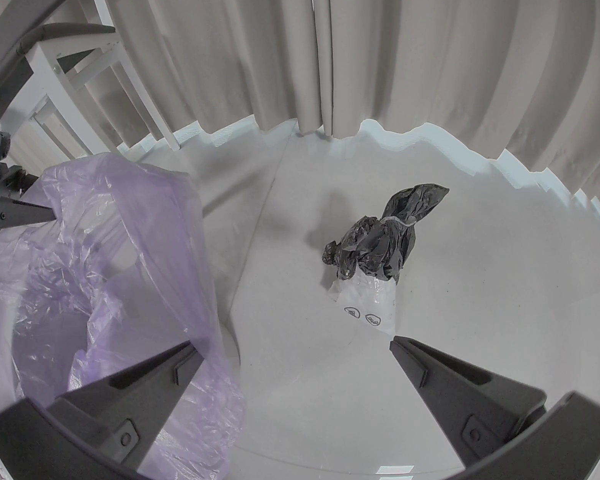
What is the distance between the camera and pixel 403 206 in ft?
0.556

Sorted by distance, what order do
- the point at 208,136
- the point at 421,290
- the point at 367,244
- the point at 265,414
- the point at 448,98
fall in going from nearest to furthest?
the point at 367,244 < the point at 265,414 < the point at 421,290 < the point at 448,98 < the point at 208,136

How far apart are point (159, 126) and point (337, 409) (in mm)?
808

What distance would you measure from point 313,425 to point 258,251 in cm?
29.3

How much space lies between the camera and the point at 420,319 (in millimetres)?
265

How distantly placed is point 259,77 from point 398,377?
642 millimetres

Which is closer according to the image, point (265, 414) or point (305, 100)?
point (265, 414)

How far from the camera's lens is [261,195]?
0.421 m

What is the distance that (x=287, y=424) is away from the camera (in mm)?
213

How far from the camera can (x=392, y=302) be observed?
0.240 m

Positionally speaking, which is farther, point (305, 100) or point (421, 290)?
point (305, 100)

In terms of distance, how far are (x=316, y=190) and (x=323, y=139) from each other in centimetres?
19.1

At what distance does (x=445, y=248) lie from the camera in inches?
12.42

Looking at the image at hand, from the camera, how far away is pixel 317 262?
13.12 inches

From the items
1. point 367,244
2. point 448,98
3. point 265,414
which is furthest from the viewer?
point 448,98

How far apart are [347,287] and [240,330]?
0.181 m

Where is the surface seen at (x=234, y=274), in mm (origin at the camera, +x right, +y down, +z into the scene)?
(-116, 61, 338)

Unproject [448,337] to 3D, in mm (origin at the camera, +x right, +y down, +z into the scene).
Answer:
(232, 150, 243)

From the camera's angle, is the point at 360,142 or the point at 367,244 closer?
the point at 367,244

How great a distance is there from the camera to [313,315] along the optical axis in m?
0.291

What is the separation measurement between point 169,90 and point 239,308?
2.333 feet

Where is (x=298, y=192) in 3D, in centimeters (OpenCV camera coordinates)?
(-0.3, -10.0, 41.3)

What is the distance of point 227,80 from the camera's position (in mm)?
444
